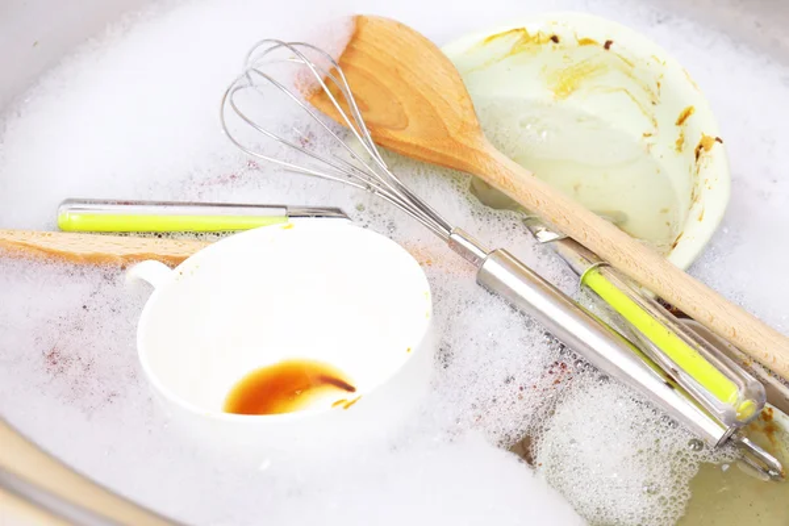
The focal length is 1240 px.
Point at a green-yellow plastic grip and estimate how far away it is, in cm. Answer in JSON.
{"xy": [161, 222], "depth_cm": 44.2}
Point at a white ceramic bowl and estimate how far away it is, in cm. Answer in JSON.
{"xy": [286, 322], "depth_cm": 43.6}
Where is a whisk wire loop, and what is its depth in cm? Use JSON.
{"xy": [351, 119], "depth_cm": 48.1}
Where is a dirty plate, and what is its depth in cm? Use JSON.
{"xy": [601, 124], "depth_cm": 49.4}
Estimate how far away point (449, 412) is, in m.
0.410
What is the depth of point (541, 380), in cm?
42.2
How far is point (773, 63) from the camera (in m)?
0.505
